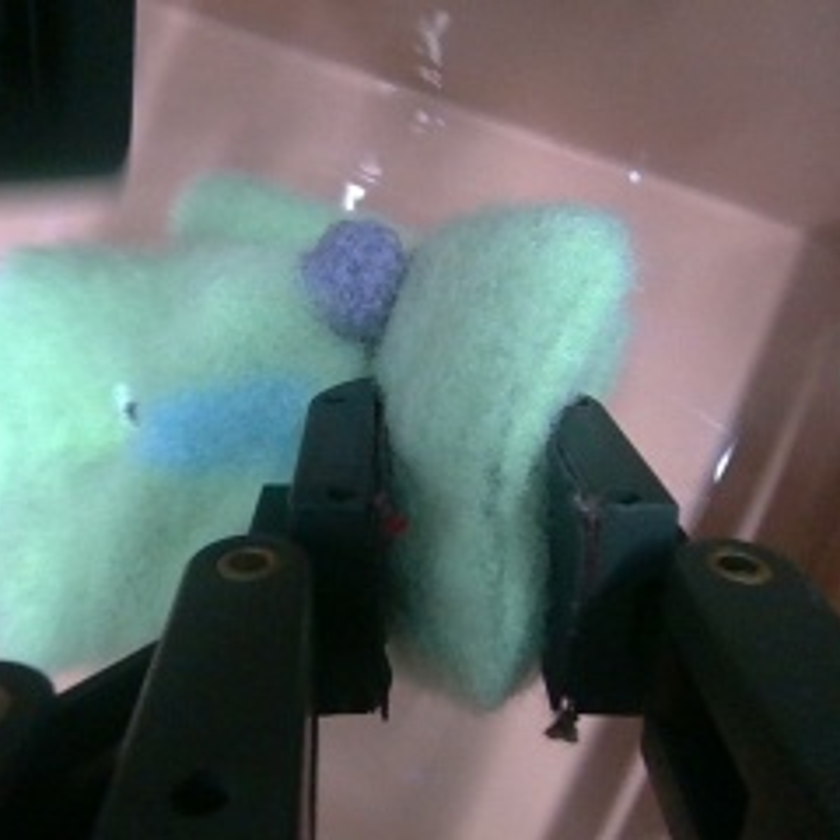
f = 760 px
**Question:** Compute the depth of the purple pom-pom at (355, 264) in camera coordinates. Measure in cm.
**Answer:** Approximately 9.5 centimeters.

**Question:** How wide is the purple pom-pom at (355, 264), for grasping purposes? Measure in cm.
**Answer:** Approximately 1.2 centimeters.

